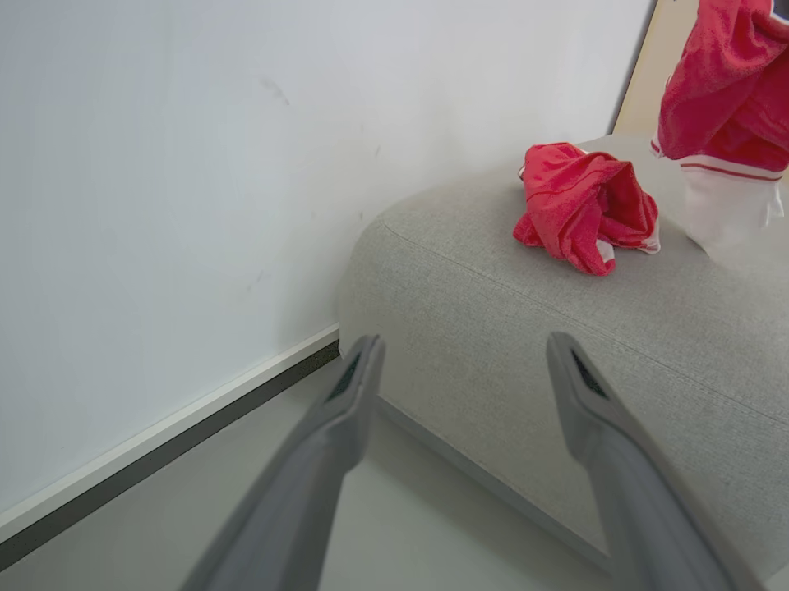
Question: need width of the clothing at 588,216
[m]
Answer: roughly 0.107 m

